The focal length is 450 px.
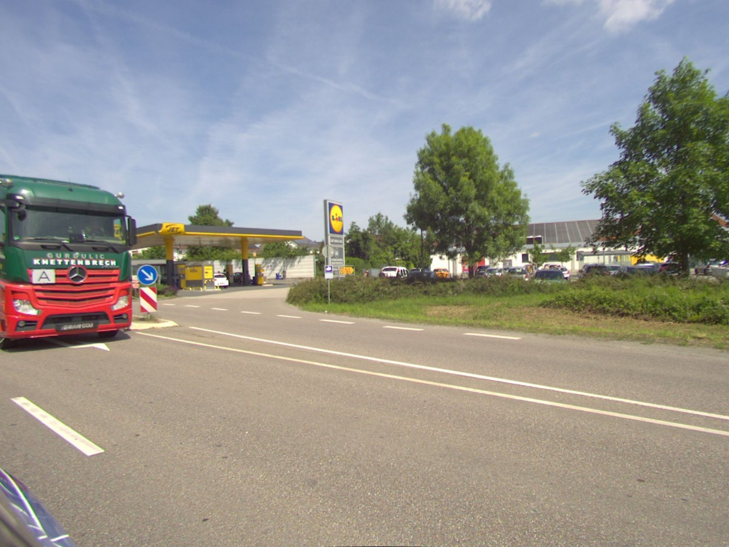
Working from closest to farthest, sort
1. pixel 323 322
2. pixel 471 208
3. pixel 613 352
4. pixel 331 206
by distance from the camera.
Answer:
pixel 613 352 → pixel 323 322 → pixel 471 208 → pixel 331 206

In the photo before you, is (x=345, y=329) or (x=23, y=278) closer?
(x=23, y=278)

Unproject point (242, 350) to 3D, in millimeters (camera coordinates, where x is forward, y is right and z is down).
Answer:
(9567, -2518, 1547)

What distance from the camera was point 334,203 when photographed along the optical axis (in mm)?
29193

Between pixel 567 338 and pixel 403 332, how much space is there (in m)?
4.16

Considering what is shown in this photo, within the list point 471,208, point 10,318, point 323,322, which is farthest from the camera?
point 471,208

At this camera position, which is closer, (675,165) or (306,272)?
(675,165)

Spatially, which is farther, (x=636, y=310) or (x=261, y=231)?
(x=261, y=231)

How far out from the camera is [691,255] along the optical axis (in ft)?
61.6

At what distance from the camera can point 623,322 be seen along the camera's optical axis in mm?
13249

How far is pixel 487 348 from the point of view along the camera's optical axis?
353 inches

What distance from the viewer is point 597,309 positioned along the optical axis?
14.4m

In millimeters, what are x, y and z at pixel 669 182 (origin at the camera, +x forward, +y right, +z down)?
(17186, 11851, -3456)

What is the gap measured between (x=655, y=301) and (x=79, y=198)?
1634 cm

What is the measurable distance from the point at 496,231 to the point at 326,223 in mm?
11542

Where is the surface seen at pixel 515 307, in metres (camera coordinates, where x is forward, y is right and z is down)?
(16.07, 5.42, 1.18)

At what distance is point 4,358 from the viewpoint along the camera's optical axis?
365 inches

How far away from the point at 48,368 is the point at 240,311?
13768 mm

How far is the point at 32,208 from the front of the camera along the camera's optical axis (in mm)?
10799

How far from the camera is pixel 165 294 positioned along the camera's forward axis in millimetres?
32812

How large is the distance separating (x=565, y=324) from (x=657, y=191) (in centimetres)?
816

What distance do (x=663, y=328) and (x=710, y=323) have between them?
1.51 metres

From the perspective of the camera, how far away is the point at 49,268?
35.2 feet
